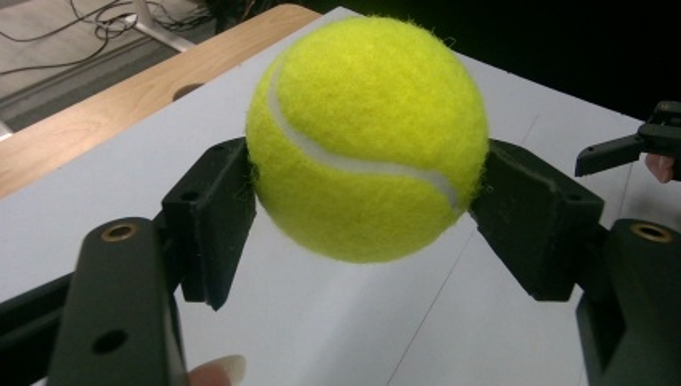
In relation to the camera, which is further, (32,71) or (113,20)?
(113,20)

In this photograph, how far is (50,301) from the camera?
0.211ft

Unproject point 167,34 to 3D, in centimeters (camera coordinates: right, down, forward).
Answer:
(-82.8, -76.1, 166.3)

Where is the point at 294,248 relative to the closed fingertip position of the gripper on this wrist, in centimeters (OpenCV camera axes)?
(-3.7, 4.4, 14.0)

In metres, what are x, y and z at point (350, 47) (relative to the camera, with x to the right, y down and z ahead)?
(0.002, -0.028, 0.068)

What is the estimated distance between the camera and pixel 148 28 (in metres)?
1.67

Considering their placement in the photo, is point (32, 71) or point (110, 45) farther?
point (110, 45)

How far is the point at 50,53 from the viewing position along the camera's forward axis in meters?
1.55

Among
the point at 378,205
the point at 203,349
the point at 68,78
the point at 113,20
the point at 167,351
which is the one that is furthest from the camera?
the point at 113,20

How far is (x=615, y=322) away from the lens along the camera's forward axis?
6.5 centimetres

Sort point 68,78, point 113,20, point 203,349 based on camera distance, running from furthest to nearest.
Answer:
point 113,20 > point 68,78 > point 203,349

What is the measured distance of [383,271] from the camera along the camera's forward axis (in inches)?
9.52

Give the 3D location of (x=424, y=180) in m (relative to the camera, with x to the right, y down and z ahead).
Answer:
(0.017, -0.002, 0.068)

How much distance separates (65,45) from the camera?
1.60 metres

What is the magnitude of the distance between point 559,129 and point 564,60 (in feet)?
1.62

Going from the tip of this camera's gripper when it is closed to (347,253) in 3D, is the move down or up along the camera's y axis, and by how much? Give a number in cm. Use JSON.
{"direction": "down", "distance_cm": 1.9}

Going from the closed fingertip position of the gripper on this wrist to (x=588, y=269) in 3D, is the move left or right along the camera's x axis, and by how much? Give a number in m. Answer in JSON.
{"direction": "right", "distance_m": 0.047}

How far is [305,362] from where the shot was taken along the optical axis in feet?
0.66

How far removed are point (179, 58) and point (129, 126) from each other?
0.13 meters

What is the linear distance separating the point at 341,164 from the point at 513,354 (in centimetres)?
20.8

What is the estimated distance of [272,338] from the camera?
20.8cm

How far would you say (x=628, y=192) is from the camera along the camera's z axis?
303 mm

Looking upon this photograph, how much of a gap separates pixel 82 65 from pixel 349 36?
1.92 metres

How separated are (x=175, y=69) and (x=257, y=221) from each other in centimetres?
26.6

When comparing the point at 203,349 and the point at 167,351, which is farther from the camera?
the point at 203,349

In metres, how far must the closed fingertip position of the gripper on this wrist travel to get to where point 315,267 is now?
0.14

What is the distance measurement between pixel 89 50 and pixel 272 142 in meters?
2.01
